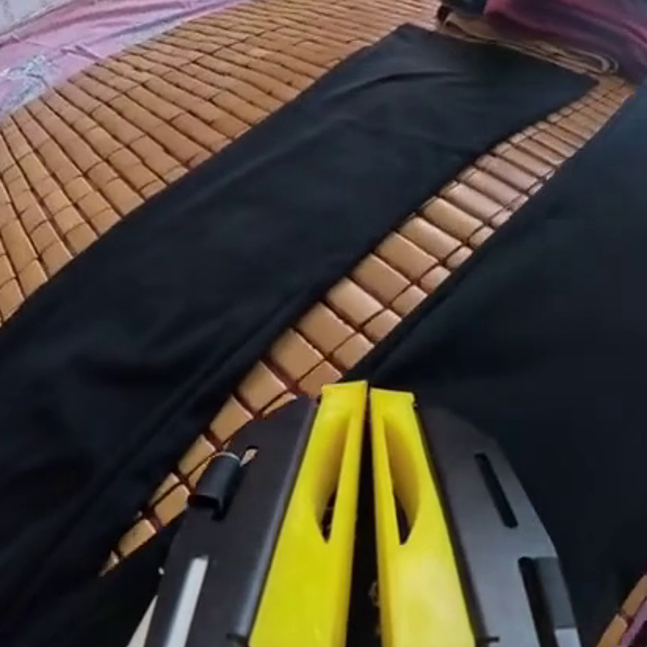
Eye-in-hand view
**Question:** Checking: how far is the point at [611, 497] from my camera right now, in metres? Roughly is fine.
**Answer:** 0.18

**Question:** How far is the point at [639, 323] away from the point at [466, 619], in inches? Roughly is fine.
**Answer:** 10

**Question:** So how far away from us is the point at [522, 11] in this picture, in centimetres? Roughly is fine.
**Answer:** 48

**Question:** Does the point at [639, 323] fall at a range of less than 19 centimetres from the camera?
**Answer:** nope

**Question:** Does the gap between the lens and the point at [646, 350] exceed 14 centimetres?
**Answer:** yep

